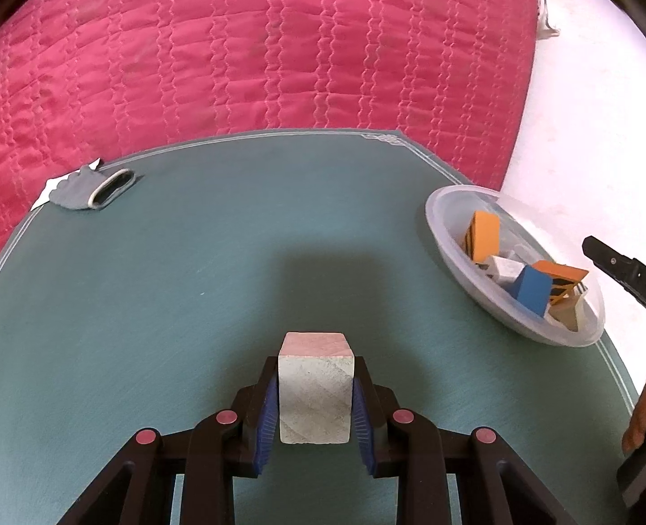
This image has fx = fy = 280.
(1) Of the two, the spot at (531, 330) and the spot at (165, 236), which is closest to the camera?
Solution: The spot at (531, 330) is closer.
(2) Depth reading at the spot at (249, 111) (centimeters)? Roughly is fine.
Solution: 47 centimeters.
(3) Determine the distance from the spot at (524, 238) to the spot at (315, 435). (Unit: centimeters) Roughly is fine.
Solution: roughly 34 centimeters
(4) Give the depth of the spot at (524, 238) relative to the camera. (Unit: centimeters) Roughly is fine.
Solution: Its depth is about 29 centimeters.
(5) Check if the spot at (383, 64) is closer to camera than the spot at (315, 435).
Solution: no
